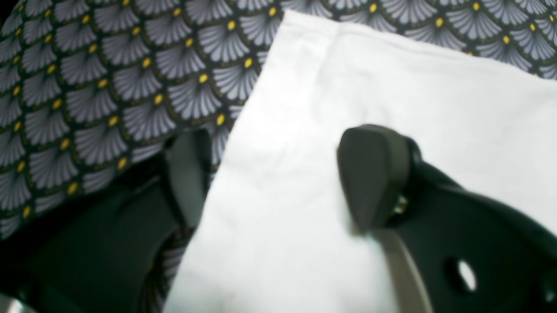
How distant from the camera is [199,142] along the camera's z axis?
0.10m

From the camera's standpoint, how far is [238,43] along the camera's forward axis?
144mm

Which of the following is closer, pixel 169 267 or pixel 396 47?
pixel 169 267

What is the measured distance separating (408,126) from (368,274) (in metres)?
0.08

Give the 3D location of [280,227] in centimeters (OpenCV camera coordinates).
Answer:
(-0.1, 3.3, 11.3)

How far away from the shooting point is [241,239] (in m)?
0.11

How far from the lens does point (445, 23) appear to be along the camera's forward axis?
0.458 ft

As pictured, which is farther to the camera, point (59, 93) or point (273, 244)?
point (59, 93)

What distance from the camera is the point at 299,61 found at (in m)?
0.14

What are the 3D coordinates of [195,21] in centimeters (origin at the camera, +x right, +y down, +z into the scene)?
(-5.6, -8.7, 14.9)

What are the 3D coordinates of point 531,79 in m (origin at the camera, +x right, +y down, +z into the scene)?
(0.136, -0.044, 0.127)

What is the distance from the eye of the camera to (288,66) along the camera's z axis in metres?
0.14

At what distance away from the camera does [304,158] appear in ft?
0.40

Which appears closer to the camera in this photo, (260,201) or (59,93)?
(260,201)

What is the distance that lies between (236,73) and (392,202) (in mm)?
109

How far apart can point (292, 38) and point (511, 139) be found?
13.0 cm

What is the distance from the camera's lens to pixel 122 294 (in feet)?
0.21

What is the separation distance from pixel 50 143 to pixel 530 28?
28.5 centimetres

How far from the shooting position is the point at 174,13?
15.2 centimetres

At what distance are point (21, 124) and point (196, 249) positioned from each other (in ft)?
0.43

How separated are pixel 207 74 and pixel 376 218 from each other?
11.9 centimetres
